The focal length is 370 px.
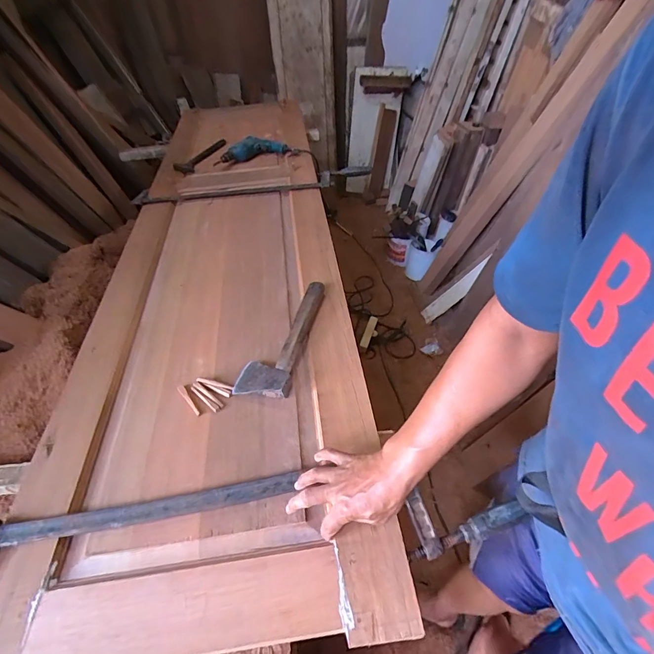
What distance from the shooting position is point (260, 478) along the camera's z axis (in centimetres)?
59.8

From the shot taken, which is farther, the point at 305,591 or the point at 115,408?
the point at 115,408

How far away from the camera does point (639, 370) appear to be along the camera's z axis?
22.1 centimetres

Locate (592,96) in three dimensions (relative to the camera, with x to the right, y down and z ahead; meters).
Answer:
(1.003, -0.872, 1.405)

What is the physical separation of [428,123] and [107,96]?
2.008 meters

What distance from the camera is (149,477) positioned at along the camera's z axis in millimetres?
616

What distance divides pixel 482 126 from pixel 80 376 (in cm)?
252.2

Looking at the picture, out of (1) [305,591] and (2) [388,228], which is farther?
(2) [388,228]

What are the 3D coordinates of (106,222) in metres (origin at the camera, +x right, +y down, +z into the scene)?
(-0.977, -0.466, 1.649)

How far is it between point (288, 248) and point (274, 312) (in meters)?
0.256

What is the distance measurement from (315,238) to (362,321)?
88.9 cm

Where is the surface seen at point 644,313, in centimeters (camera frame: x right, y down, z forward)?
(18.2, -0.8, 21.3)

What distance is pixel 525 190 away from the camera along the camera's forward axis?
166.4 cm

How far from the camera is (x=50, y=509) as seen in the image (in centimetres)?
58.8

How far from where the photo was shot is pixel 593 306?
10.02 inches

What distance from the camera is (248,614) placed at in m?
0.485

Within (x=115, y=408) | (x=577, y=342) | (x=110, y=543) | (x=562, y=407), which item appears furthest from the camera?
(x=115, y=408)

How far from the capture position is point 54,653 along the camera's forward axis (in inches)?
18.46

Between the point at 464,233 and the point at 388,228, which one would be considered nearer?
the point at 464,233

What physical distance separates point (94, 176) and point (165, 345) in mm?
1301

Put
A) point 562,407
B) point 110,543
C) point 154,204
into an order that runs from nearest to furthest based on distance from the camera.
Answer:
point 562,407 < point 110,543 < point 154,204

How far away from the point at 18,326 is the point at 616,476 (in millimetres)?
1282

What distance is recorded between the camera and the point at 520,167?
169.1 centimetres
